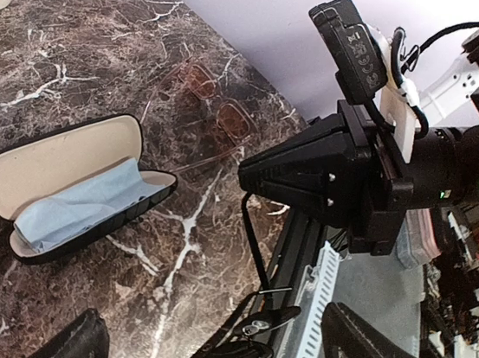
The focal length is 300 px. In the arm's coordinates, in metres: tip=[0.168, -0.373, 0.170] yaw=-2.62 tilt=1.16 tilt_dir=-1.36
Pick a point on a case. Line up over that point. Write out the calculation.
Case: at (30, 170)
Spot straight below the gripper: (98, 336)
Offset right in the image ~ -0.086 m
Offset up in the image ~ 0.112 m
Image right, in the arm's axes = (cos(yaw), sin(yaw)) = (cos(-2.62), sin(-2.62)) = (-0.867, -0.498)
Image up, in the arm's axes = (-sin(yaw), cos(yaw)) = (0.498, -0.867)
Move = offset right * image right + offset up * image up = -0.086 * (-0.867, -0.498) + 0.112 * (0.498, -0.867) = (0.130, -0.054) m
New position = tip + move = (0.168, -0.373) + (0.130, -0.054) = (0.298, -0.427) m
Distance to move = sqrt(0.130**2 + (-0.054)**2) = 0.141 m
Lined up before the move (within 0.02 m)? 0.141 >= 0.02, so no
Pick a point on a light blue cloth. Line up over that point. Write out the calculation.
Light blue cloth: at (61, 217)
Spot straight below the gripper: (98, 336)
Offset right in the image ~ -0.049 m
Offset up in the image ~ 0.081 m
Image right, in the arm's axes = (cos(yaw), sin(yaw)) = (cos(-2.62), sin(-2.62)) = (-0.867, -0.498)
Image up, in the arm's axes = (-sin(yaw), cos(yaw)) = (0.498, -0.867)
Move = offset right * image right + offset up * image up = -0.049 * (-0.867, -0.498) + 0.081 * (0.498, -0.867) = (0.083, -0.046) m
New position = tip + move = (0.168, -0.373) + (0.083, -0.046) = (0.251, -0.419) m
Distance to move = sqrt(0.083**2 + (-0.046)**2) = 0.095 m
Lined up before the move (within 0.02 m)? 0.095 >= 0.02, so no
